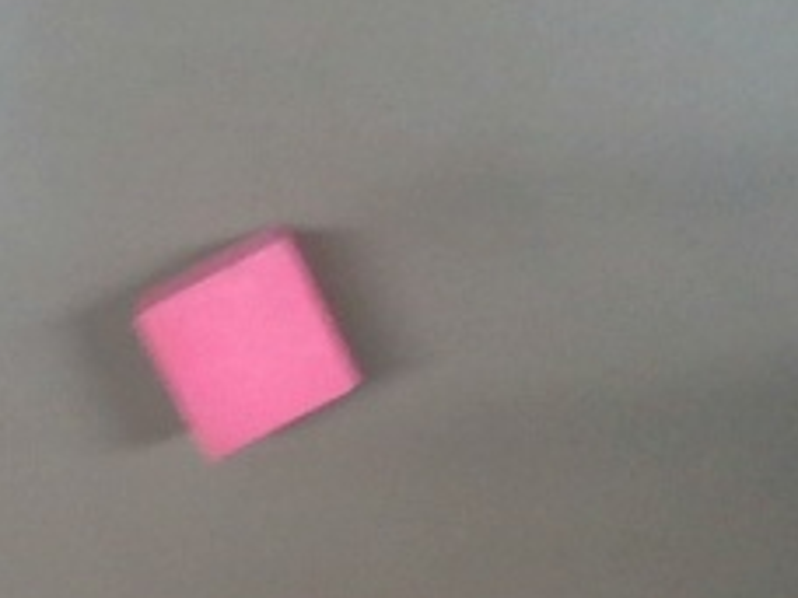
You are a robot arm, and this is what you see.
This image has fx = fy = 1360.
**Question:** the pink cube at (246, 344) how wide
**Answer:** 0.062 metres or so.

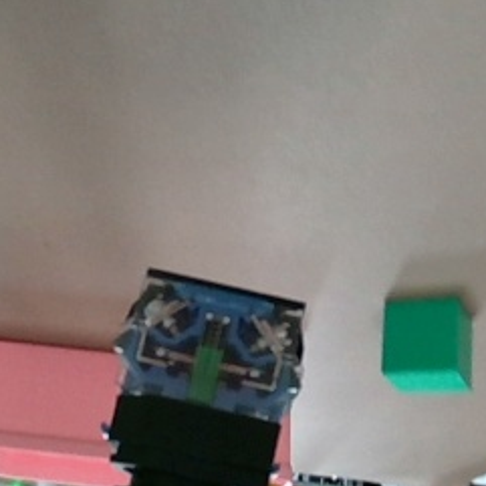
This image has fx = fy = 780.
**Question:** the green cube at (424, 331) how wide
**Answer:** 0.055 metres or so.

